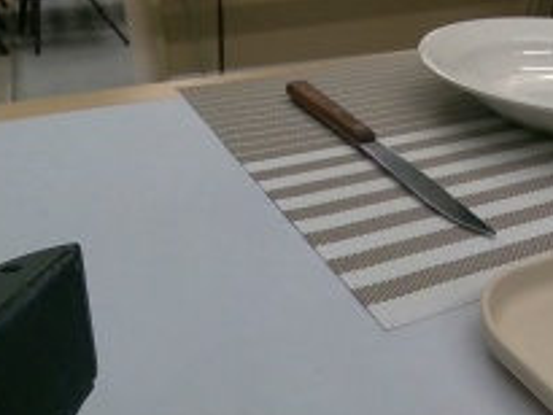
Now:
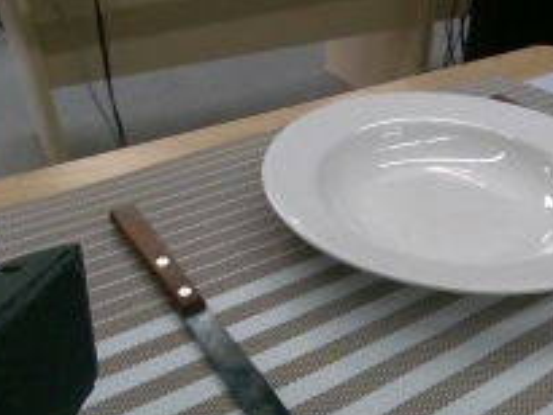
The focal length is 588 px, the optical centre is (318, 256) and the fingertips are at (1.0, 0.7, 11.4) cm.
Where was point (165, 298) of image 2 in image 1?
[340, 136]
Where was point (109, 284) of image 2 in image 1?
[290, 127]
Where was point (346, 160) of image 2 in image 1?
[486, 59]
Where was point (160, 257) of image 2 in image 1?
[335, 109]
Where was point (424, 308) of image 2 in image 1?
out of view
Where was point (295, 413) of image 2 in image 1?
[458, 200]
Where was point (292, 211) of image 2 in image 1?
[452, 72]
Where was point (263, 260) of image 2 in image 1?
[418, 121]
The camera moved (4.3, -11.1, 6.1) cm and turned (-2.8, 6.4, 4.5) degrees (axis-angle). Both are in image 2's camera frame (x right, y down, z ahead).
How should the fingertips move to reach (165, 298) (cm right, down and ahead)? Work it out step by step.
Match in image 1: (340, 136)
Lens distortion: small
Without the rotation = (340, 136) rotated by (2.8, -6.4, -4.5) degrees = (263, 107)
Disparity in y = 107 - 298 = -191 px
Pixels from centre = 107 - 256 = -149 px
Depth = (focal length * move down - pixels from centre * move ahead) / disparity = (588 * (-11.1) - (-149) * 6.1) / (-191) = (-6526.8 - (-908.9)) / (-191) = -5617.9 / (-191) = 29.4 cm
Right of the camera = (x - centre x) * depth / focal length = (165 - 318) * 29.4 / 588 = -7.6 cm
Down from the camera = (y - centre y) * depth / focal length = (298 - 256) * 29.4 / 588 = 2.1 cm
Offset = (right, down, depth) - fingertips = (-7.6, 2.1, 29.4) - (1.0, 0.7, 11.4) = (-8.6, 1.4, 18.0) cm
Between the fingers? no
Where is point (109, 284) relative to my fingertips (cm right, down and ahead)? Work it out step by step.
Match in image 1: (290, 127)
Lens distortion: small
Without the rotation = (290, 127) rotated by (2.8, -6.4, -4.5) degrees = (211, 100)
Disparity in y = 100 - 284 = -184 px
Pixels from centre = 100 - 256 = -156 px
Depth = (focal length * move down - pixels from centre * move ahead) / disparity = (588 * (-11.1) - (-156) * 6.1) / (-184) = (-6526.8 - (-951.6)) / (-184) = -5575.2 / (-184) = 30.3 cm
Right of the camera = (x - centre x) * depth / focal length = (109 - 318) * 30.3 / 588 = -10.8 cm
Down from the camera = (y - centre y) * depth / focal length = (284 - 256) * 30.3 / 588 = 1.4 cm
Offset = (right, down, depth) - fingertips = (-10.8, 1.4, 30.3) - (1.0, 0.7, 11.4) = (-11.8, 0.7, 18.9) cm
Between the fingers? no
